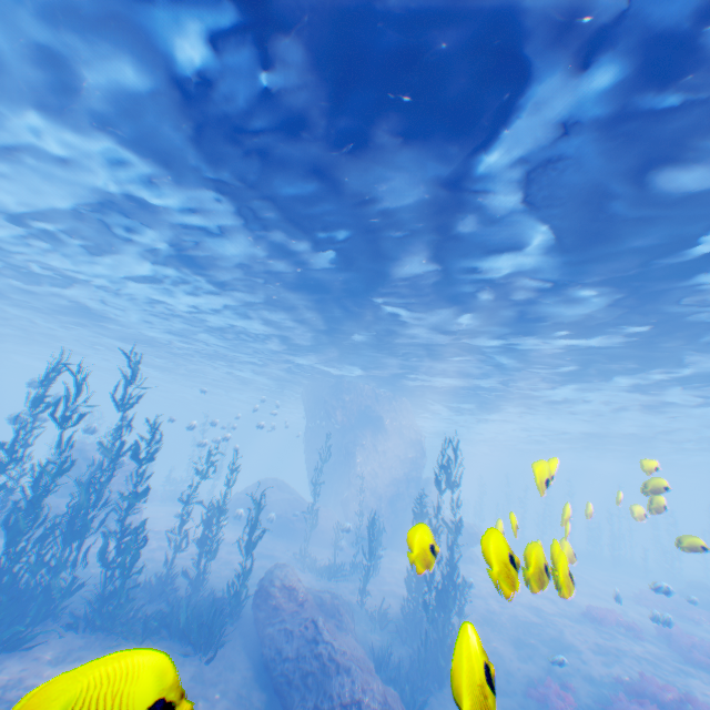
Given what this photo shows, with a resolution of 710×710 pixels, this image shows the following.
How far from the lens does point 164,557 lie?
17.5m

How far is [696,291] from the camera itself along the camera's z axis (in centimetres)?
1146

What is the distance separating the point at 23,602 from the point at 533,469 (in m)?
14.1

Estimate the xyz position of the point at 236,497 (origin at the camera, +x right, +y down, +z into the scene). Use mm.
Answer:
(-9288, 11206, 27906)

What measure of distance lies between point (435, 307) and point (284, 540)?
19.8m

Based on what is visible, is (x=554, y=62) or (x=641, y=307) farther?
(x=641, y=307)

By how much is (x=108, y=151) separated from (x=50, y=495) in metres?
17.5

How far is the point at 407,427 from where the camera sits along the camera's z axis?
106 feet

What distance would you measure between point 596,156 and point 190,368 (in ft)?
124

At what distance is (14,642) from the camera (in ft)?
29.5

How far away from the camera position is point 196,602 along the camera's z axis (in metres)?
12.4

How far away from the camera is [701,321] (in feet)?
43.0

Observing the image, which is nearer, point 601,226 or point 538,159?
point 538,159

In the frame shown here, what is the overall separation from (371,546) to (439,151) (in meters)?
15.7

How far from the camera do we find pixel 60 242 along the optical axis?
15.1 metres

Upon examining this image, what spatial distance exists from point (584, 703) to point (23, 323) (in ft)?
140

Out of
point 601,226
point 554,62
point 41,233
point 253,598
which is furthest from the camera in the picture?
point 41,233

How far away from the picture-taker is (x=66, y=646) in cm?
939

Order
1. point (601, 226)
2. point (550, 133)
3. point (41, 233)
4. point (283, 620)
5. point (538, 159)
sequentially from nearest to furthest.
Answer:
1. point (550, 133)
2. point (538, 159)
3. point (601, 226)
4. point (283, 620)
5. point (41, 233)

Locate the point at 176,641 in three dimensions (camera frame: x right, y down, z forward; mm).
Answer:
(-5270, 8488, 10508)

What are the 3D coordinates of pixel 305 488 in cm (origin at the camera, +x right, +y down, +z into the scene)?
(-1009, 2732, 7256)

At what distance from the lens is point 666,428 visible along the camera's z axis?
2952cm
